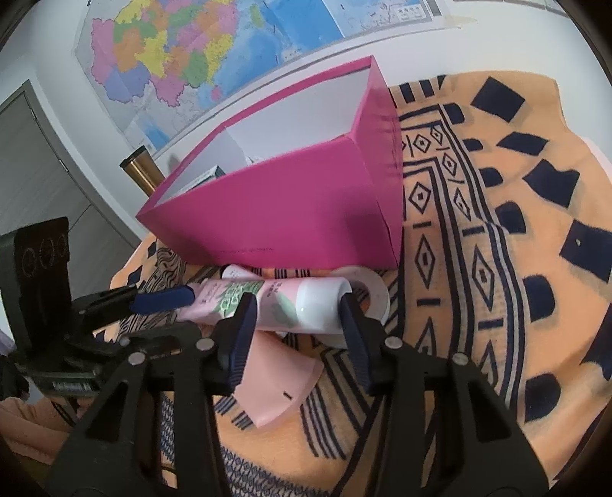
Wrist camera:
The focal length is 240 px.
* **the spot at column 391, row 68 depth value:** 24.5 cm
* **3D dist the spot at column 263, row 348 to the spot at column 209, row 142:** 34.3 cm
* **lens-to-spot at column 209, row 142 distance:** 35.6 cm
